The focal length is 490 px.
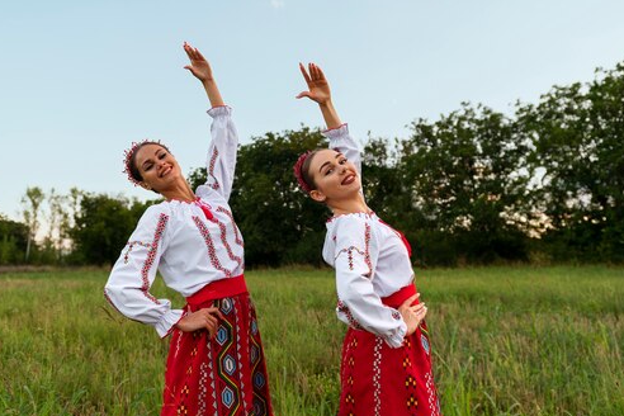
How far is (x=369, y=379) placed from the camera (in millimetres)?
2058

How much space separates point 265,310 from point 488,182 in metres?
22.8

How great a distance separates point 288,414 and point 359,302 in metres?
1.56

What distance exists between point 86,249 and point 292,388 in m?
43.7

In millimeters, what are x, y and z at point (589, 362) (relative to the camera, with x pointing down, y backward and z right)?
(1262, -4071, 2267)

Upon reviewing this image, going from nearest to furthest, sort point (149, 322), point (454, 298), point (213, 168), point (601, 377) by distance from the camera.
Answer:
1. point (149, 322)
2. point (213, 168)
3. point (601, 377)
4. point (454, 298)

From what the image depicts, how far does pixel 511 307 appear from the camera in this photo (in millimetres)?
7763

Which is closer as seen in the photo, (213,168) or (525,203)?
(213,168)

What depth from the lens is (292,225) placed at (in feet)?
102

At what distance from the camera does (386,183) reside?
104 feet

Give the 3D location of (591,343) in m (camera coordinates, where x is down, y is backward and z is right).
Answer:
(1.27, -4.68, 2.63)

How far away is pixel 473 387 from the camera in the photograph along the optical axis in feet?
12.2

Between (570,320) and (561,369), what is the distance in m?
1.69

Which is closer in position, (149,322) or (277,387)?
(149,322)

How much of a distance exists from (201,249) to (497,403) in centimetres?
240

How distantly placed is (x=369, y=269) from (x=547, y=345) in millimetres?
3572

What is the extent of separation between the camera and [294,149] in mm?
32507

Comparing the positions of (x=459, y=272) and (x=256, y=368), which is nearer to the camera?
(x=256, y=368)

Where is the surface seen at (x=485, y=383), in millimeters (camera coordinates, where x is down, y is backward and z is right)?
(1311, -3687, 1290)

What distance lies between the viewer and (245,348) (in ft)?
7.73

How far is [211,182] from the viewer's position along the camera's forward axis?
268cm

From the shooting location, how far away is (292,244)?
101 ft

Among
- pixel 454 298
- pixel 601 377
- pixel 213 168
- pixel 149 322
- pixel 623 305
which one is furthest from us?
pixel 454 298
